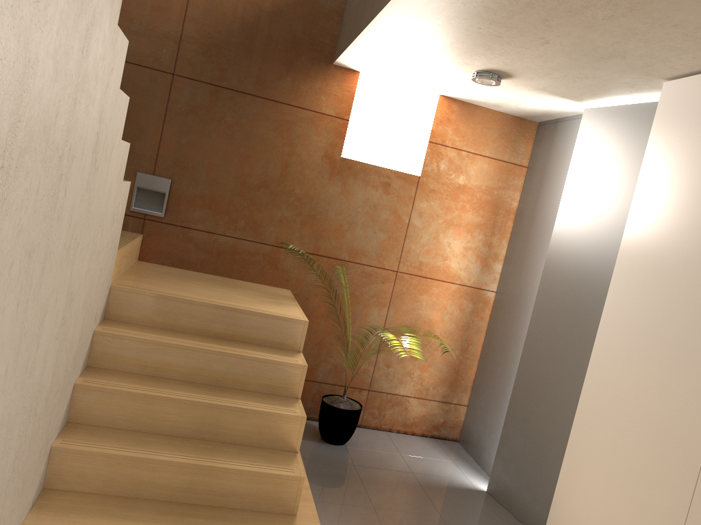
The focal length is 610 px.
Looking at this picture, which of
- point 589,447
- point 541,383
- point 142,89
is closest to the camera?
point 589,447

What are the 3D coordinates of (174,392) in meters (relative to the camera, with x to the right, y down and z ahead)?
(-0.82, 0.60, 2.83)

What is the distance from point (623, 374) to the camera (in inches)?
110

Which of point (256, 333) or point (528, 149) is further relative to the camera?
point (528, 149)

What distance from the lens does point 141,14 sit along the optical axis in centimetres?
390

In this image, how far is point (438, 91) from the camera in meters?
4.29

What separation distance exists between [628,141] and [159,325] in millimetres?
2734

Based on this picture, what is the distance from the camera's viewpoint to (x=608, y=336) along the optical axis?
2.95 meters

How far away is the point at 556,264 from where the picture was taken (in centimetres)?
370

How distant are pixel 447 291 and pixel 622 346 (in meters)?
1.82

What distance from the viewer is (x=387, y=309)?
4.49 metres

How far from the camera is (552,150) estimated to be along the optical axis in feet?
14.0

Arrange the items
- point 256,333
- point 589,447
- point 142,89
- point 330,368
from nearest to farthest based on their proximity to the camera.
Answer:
point 589,447, point 256,333, point 142,89, point 330,368

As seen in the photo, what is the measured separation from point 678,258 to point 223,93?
2903 millimetres

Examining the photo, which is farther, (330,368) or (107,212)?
(330,368)

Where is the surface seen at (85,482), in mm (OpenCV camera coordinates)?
(-1080, 898, 2478)

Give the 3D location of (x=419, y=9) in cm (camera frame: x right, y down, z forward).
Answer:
(31, -115, 276)

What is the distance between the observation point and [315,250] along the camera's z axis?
14.2ft

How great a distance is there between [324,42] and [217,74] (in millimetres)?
758

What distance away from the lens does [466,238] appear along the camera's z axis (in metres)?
4.54

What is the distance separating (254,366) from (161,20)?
2.38m

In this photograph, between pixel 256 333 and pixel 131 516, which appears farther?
pixel 256 333

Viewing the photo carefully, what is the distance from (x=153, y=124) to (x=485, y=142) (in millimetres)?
2341
